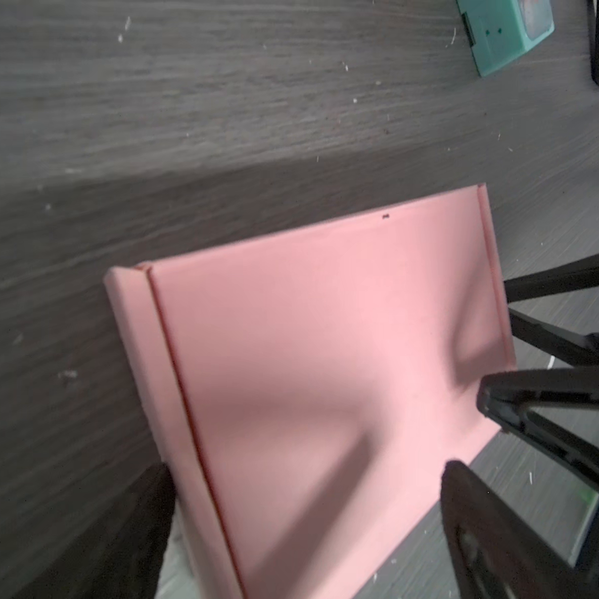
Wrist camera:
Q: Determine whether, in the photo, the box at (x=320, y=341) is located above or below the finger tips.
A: above
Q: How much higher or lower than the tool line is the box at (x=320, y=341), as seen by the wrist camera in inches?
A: 1.2 inches up
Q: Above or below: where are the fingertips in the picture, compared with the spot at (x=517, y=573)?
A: above
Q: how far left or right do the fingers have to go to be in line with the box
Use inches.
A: 0.2 inches right
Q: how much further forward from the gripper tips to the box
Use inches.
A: 0.8 inches
